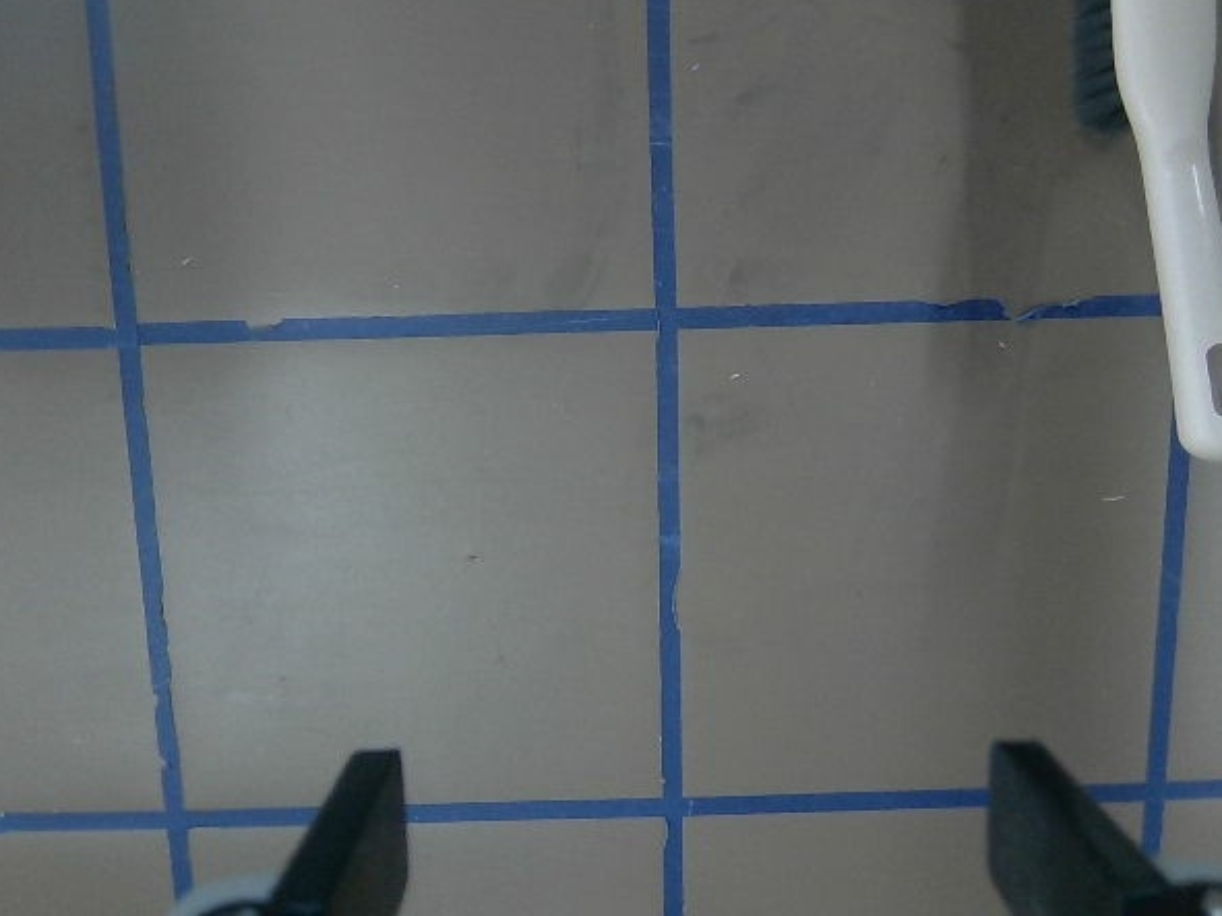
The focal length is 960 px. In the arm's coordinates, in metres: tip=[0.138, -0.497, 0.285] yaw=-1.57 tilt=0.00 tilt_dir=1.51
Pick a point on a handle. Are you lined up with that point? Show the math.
Handle: at (1206, 356)
Where the gripper would land: (651, 486)
Offset right in the image ≈ 0.208 m
Offset up in the image ≈ 0.062 m
Image right, in the arm's axes = (cos(yaw), sin(yaw)) = (cos(-1.57), sin(-1.57)) = (0.001, -1.000)
Image up, in the arm's axes = (-sin(yaw), cos(yaw)) = (1.000, 0.001)
Move = offset right * image right + offset up * image up = 0.208 * (0.001, -1.000) + 0.062 * (1.000, 0.001) = (0.062, -0.208) m
Target = tip + move = (0.138, -0.497) + (0.062, -0.208) = (0.200, -0.705) m
Length of the move = sqrt(0.062^2 + (-0.208)^2) = 0.217 m
Lined up (within 0.02 m)? 0.217 >= 0.02, so no
